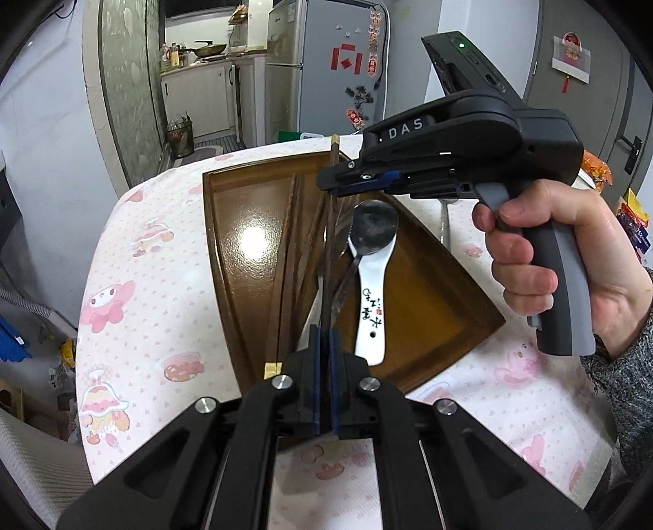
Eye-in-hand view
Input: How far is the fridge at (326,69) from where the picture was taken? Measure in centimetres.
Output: 72.4
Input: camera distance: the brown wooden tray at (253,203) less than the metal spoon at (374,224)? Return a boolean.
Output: false
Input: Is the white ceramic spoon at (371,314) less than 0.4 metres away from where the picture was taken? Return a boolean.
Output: true
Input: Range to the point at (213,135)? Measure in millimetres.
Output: 1800
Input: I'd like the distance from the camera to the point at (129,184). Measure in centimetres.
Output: 72.3
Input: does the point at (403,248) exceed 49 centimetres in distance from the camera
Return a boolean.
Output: false
